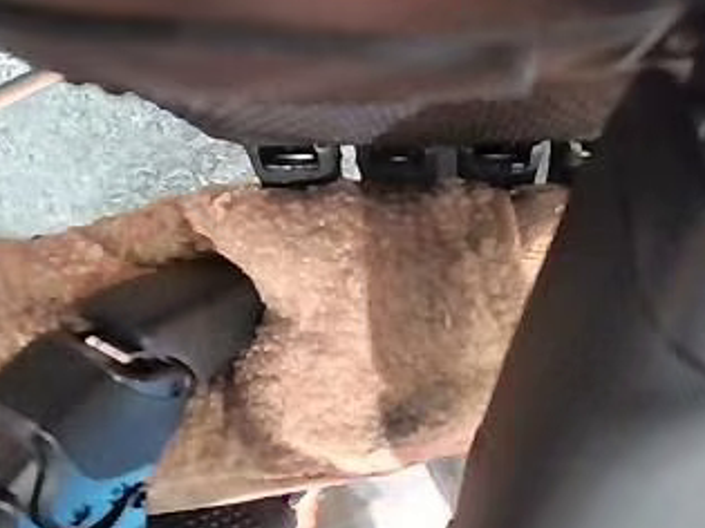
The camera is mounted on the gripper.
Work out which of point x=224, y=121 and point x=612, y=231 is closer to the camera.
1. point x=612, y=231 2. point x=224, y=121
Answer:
1.
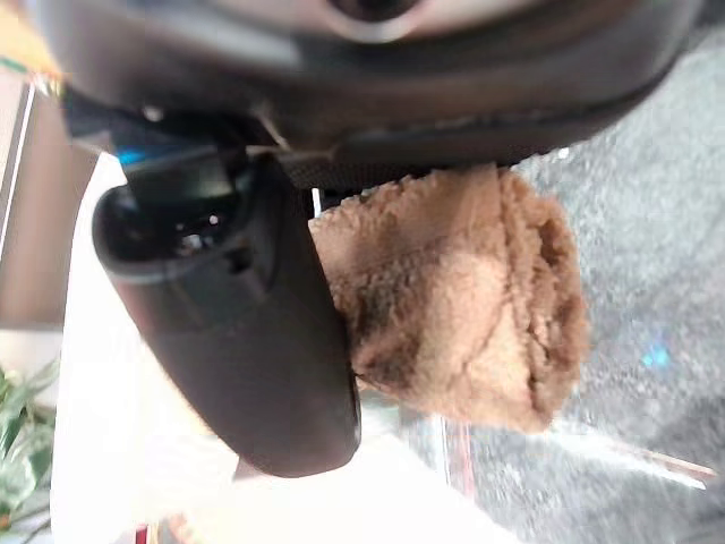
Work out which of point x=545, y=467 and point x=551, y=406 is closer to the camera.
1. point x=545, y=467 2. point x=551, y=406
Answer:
2.
